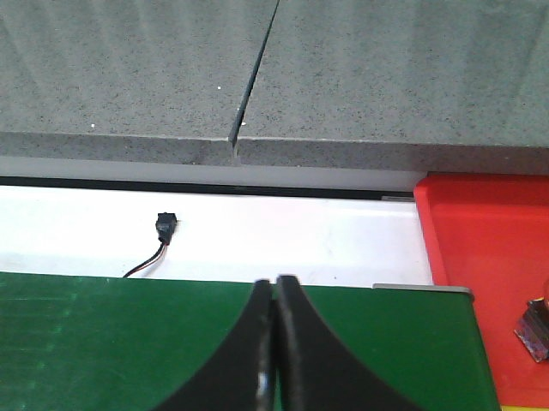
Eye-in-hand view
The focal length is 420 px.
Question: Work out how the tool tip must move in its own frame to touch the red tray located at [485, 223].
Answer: Right by 0.237 m, down by 0.128 m, forward by 0.346 m.

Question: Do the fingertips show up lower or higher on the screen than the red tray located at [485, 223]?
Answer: Lower.

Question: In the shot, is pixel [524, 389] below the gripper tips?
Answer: Yep.

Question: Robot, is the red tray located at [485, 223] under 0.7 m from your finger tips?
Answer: Yep.

